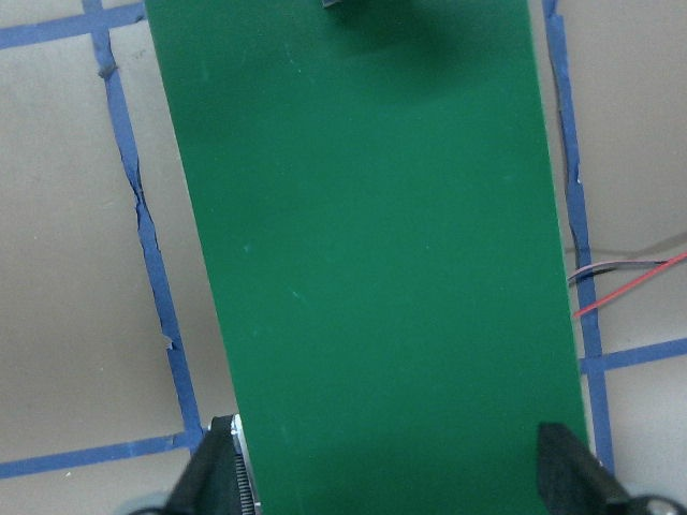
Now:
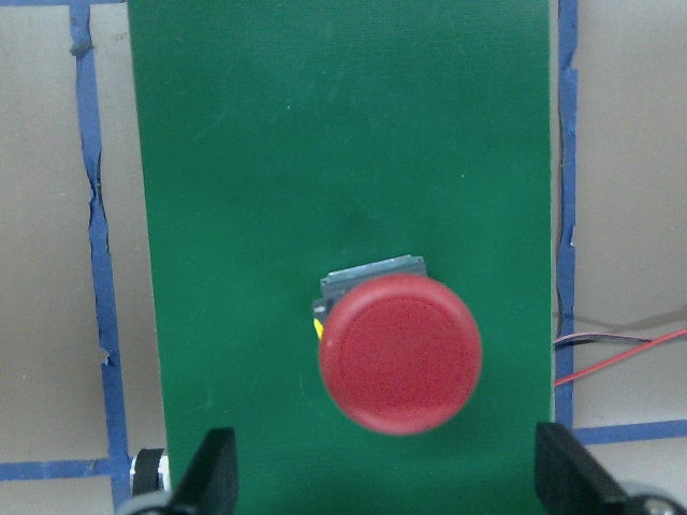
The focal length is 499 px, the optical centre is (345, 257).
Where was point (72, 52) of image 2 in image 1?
[100, 74]
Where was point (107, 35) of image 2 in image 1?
[128, 55]
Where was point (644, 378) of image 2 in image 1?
[665, 298]
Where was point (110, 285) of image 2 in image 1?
[163, 279]
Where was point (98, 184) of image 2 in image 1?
[140, 189]
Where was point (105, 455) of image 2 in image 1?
[182, 429]
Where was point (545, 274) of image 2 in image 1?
[551, 208]
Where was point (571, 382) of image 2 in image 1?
[595, 310]
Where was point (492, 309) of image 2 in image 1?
[507, 247]
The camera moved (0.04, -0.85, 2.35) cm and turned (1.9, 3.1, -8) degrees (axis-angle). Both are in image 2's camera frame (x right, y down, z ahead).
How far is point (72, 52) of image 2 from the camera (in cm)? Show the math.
In image 1: (100, 74)
Lens distortion: small
With the camera's turn undone = (100, 74) rotated by (-1.9, -3.1, 8) degrees = (97, 53)
Disparity in x = 97 − 72 = 25 px
Pixels from centre = 97 − 345 = -248 px
Depth = (focal length × move right − pixels from centre × move ahead) ÷ disparity = (499 × 0.04 − (-248) × 2.35) ÷ 25 = (19.96 − (-582.8)) ÷ 25 = 602.76 ÷ 25 = 24.1 cm
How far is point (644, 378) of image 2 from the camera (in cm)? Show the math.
In image 1: (665, 298)
Lens distortion: small
With the camera's turn undone = (665, 298) rotated by (-1.9, -3.1, 8) degrees = (620, 354)
Disparity in x = 620 − 644 = -24 px
Pixels from centre = 620 − 345 = 275 px
Depth = (focal length × move right − pixels from centre × move ahead) ÷ disparity = (499 × 0.04 − 275 × 2.35) ÷ (-24) = (19.96 − 646.25) ÷ (-24) = -626.29 ÷ (-24) = 26.1 cm
